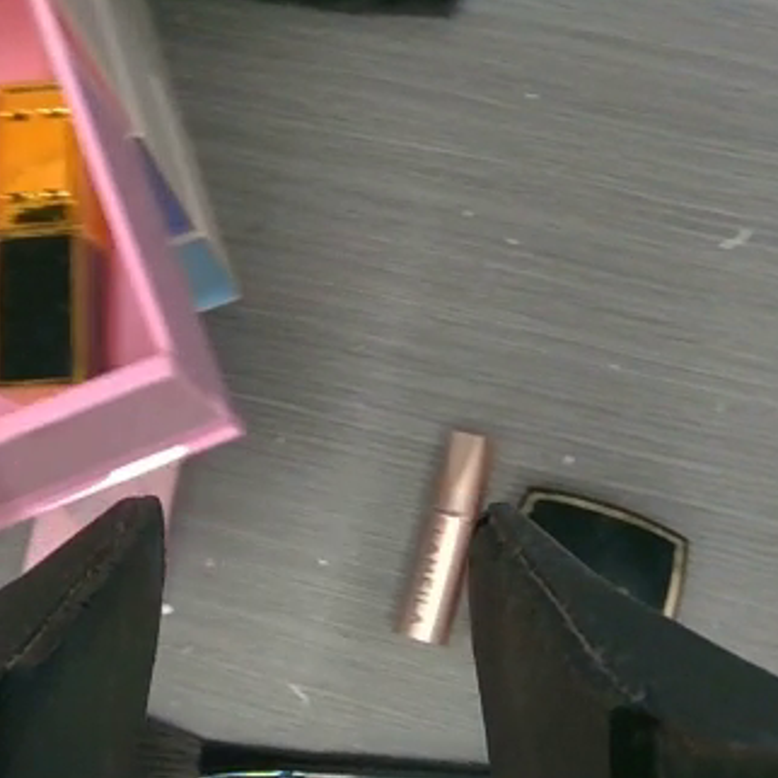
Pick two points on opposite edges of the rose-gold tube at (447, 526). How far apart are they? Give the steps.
Real span ≈ 8.2 cm
Opposite edges: (419, 641), (471, 433)
Span in the image = sqrt((471 - 419)^2 + (641 - 433)^2) = 214 px
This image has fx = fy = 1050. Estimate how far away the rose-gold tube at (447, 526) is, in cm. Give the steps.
Depth = focal length * real span / span in the image = 1050 * 8.2 / 214 = 40.2 cm
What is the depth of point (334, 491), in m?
0.413
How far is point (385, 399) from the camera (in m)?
0.418
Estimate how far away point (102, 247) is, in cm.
24.6
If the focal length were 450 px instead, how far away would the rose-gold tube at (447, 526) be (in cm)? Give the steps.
Depth = focal length * real span / span in the image = 450 * 8.2 / 214 = 17.2 cm
